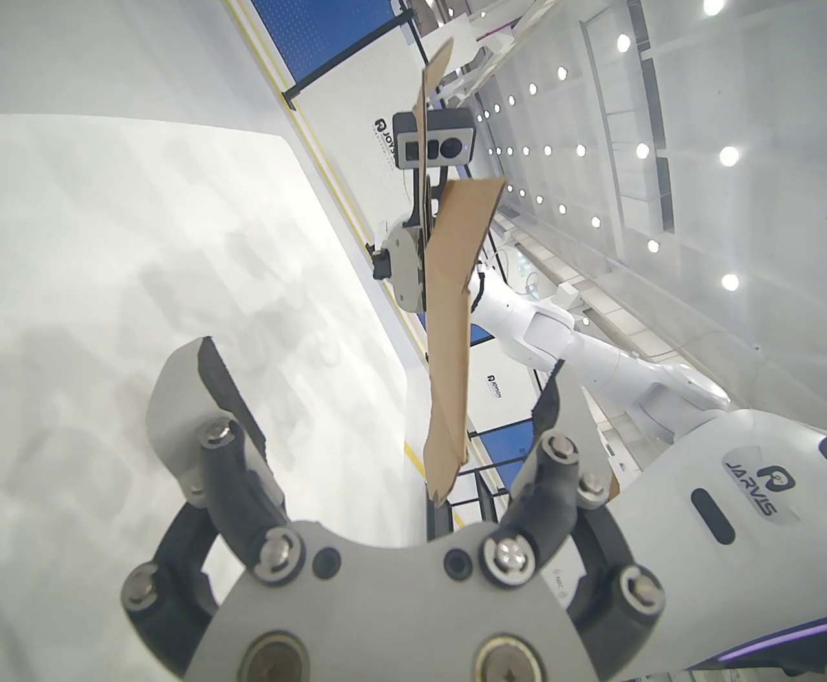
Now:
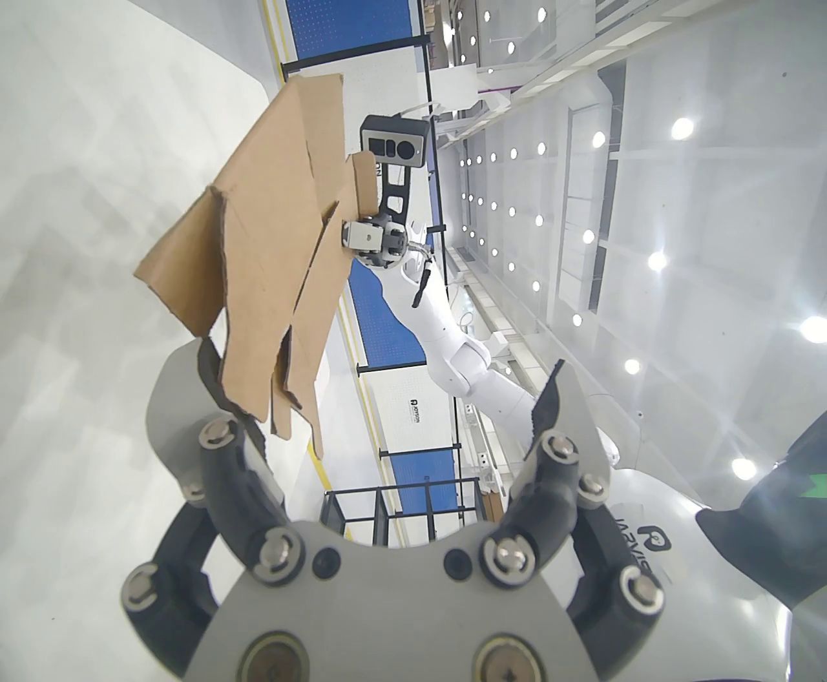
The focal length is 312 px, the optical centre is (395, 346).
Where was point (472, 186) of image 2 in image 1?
[497, 138]
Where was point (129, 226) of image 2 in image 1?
[225, 311]
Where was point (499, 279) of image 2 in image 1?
[552, 227]
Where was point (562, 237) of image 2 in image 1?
[612, 160]
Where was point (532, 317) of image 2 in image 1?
[599, 256]
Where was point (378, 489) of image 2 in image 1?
[476, 471]
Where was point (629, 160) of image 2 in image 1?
[665, 54]
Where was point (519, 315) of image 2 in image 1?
[583, 258]
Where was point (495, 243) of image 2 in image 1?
[538, 189]
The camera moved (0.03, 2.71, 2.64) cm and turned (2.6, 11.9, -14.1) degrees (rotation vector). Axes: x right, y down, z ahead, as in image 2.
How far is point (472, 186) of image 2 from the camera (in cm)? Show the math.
Same point in image 1: (497, 138)
Lens distortion: small
Corrected for the turn = (497, 138) rotated by (-2.6, -11.9, 14.1) degrees = (469, 190)
Parallax in y = 190 − 186 = 4 px, too small to triangulate
Estimated depth ≈ 672.3 cm
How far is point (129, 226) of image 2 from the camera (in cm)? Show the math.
Same point in image 1: (225, 311)
Lens distortion: too large to triangulate
Estimated depth ≈ 23.0 cm
